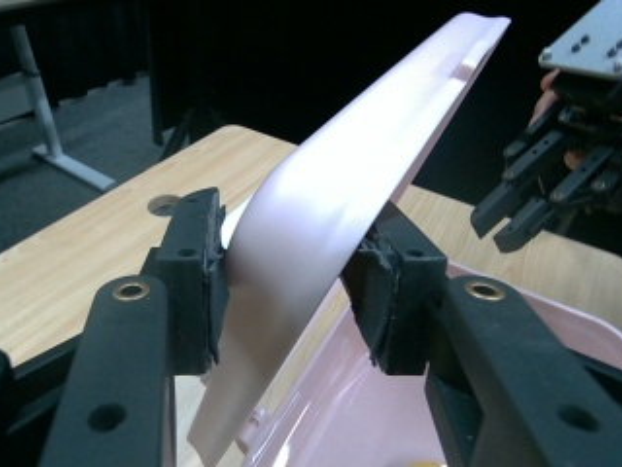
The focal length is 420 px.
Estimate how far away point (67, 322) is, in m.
0.41
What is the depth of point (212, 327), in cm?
8.4
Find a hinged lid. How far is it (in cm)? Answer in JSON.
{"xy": [364, 166], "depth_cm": 8.9}
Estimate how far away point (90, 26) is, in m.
2.17
